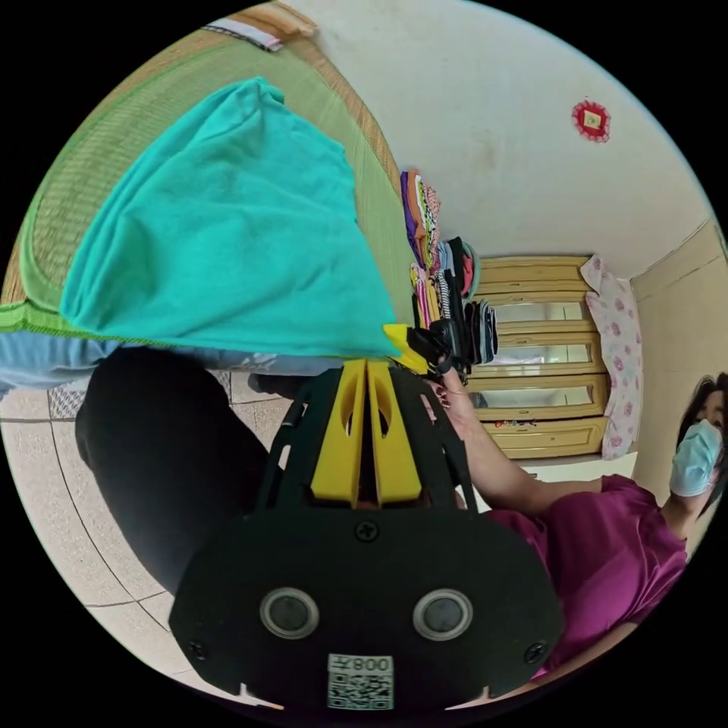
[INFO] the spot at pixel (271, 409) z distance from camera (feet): 3
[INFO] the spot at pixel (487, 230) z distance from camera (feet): 7
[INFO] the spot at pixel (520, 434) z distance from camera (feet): 8
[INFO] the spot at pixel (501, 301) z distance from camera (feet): 8
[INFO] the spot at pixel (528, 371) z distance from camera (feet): 8
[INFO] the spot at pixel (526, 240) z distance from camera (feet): 7
